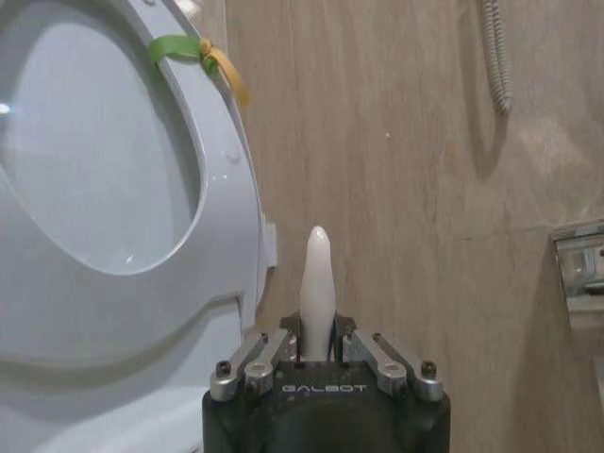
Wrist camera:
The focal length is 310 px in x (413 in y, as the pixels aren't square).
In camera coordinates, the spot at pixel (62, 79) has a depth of 14.0 in.
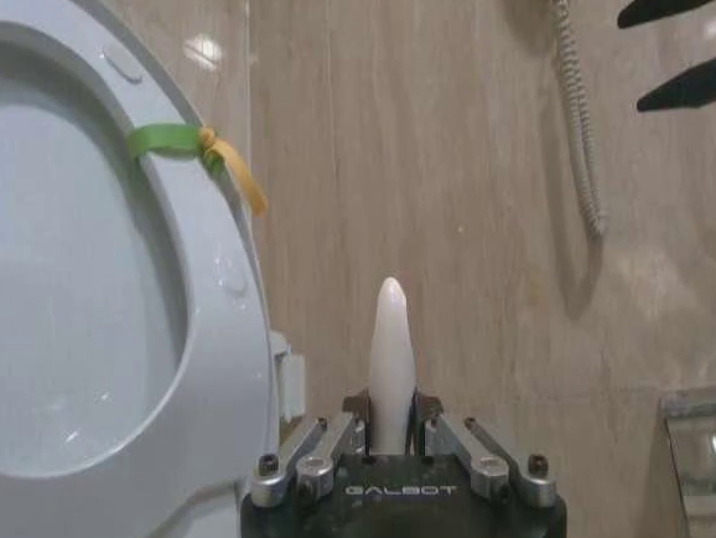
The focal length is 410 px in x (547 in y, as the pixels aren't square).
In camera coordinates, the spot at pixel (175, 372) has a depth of 15.3 in.
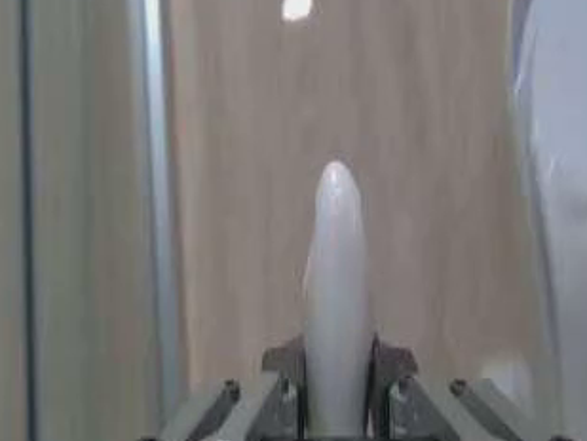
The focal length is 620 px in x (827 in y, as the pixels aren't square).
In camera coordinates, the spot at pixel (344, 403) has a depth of 7.3 in.
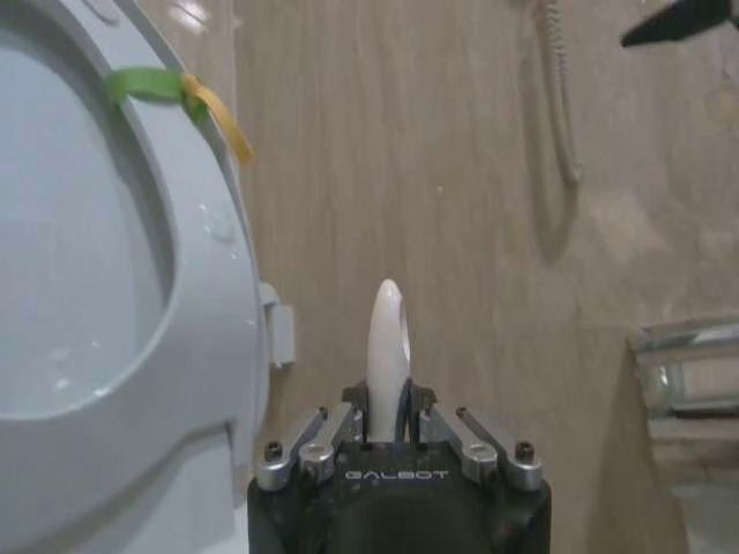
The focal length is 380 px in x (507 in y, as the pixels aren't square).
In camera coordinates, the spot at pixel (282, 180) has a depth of 32.5 in.
